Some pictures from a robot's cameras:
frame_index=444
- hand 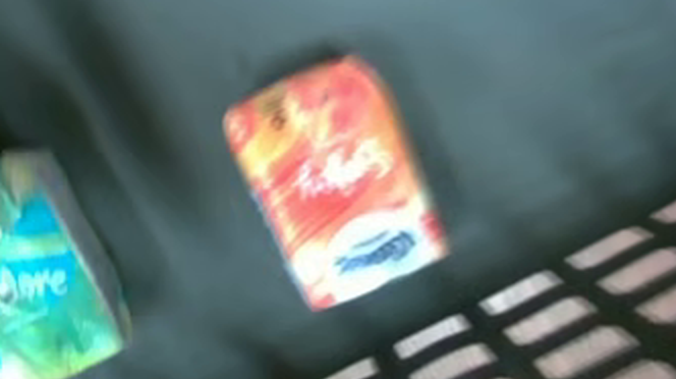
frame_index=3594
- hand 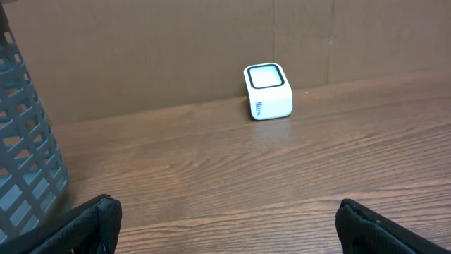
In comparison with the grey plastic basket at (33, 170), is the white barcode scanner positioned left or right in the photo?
right

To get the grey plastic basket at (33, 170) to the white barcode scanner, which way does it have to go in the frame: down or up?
up

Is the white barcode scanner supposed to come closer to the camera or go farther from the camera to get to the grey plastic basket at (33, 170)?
closer

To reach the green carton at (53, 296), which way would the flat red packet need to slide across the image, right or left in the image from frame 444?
left

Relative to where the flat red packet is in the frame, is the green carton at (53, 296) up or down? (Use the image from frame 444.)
down

